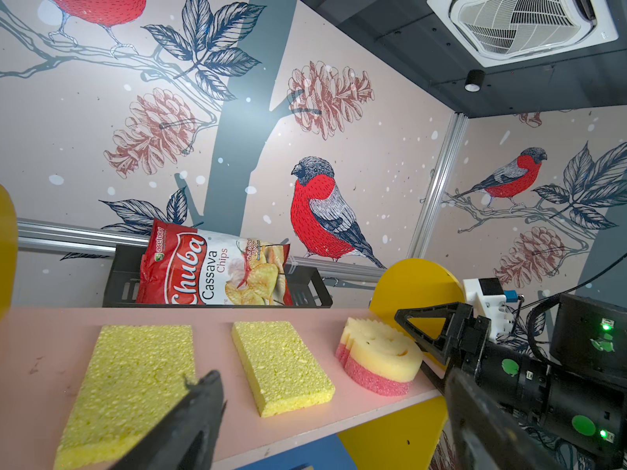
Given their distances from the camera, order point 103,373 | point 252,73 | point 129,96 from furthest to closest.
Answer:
1. point 252,73
2. point 129,96
3. point 103,373

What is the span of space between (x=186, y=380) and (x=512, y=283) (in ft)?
2.376

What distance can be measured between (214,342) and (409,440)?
354 mm

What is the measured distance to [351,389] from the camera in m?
0.298

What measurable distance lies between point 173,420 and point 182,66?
575 mm

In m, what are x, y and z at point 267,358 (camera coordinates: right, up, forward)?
(-0.047, -0.120, 0.284)

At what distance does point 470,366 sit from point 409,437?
0.824ft

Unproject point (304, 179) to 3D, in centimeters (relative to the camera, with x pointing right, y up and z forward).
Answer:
(-2.1, 13.0, 66.6)

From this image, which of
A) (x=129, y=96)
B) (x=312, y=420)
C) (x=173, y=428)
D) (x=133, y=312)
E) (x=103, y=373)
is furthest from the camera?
(x=129, y=96)

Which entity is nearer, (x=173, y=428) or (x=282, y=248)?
(x=173, y=428)

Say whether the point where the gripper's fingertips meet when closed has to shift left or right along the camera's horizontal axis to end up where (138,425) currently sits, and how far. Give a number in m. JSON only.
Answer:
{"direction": "left", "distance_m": 0.121}

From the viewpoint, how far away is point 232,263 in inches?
20.40

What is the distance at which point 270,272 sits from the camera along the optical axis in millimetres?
552

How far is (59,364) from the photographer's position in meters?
0.232

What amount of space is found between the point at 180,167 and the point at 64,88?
18.5cm

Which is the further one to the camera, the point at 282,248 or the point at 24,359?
the point at 282,248

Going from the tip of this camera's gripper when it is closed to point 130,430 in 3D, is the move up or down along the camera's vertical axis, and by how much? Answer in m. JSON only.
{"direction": "down", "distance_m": 0.069}

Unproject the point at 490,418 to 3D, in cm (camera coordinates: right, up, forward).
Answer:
(4.7, -4.6, 6.8)

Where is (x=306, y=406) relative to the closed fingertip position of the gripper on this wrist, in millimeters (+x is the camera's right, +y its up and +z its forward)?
(-12, -104, 162)

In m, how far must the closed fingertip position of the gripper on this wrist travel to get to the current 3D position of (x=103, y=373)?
0.209

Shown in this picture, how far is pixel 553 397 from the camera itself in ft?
0.754

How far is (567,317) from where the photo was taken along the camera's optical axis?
232 mm

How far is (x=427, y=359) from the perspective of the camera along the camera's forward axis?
14.24 inches

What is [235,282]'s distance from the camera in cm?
51.5

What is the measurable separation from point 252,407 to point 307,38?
647 millimetres

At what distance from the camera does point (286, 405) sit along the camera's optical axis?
0.798ft
